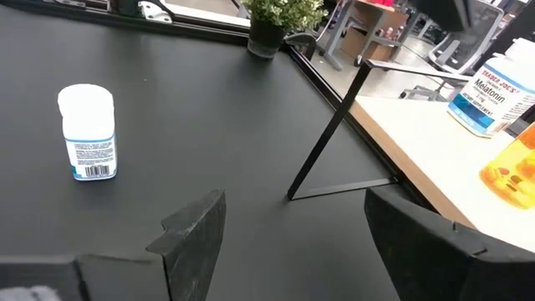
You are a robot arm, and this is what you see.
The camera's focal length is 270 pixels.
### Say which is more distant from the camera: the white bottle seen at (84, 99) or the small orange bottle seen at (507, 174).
the white bottle

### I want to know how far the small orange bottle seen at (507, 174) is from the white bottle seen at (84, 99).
33.2 cm

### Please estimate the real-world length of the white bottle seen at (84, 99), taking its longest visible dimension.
9.1 cm

